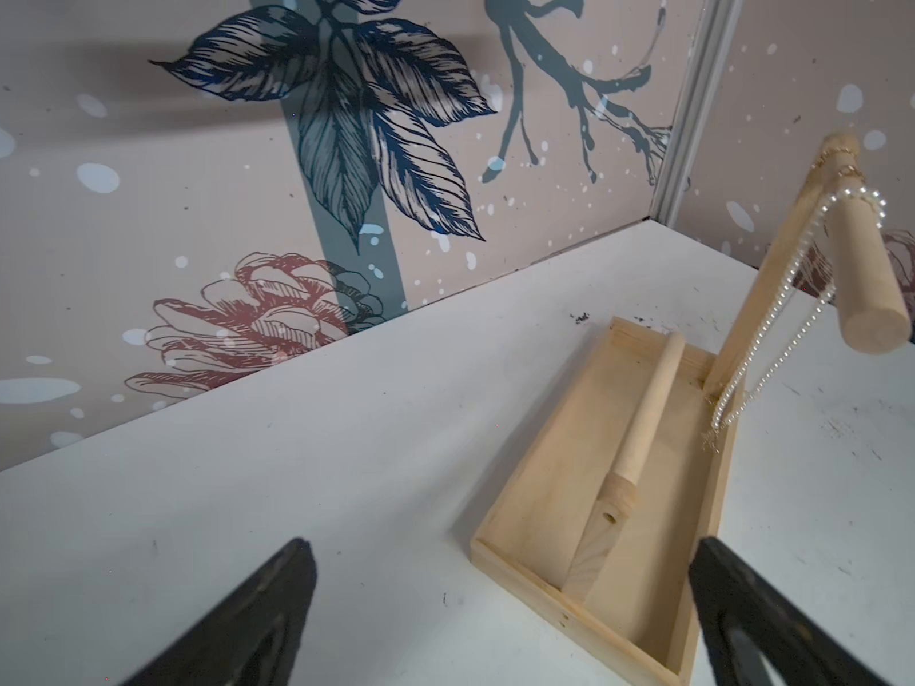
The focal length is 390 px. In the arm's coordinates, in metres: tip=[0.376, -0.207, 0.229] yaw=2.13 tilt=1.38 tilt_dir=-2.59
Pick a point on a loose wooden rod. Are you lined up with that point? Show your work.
Loose wooden rod: pixel (648, 409)
Spot straight below the gripper: below the picture
Offset right in the picture: about 0.086 m
Offset up in the picture: about 0.105 m
Picture right, in the arm's axes = (cos(yaw), sin(yaw)) = (cos(2.13), sin(2.13)) = (-0.531, 0.848)
Picture up, in the arm's axes = (-sin(yaw), cos(yaw)) = (-0.848, -0.531)
Move = offset right * picture right + offset up * picture up = 0.086 * (-0.531, 0.848) + 0.105 * (-0.848, -0.531) = (-0.135, 0.017) m
Goal = tip + move = (0.376, -0.207) + (-0.135, 0.017) = (0.241, -0.190) m
Distance to move = sqrt((-0.135)^2 + 0.017^2) = 0.136 m
Lined up (within 0.02 m)? 0.136 >= 0.02, so no
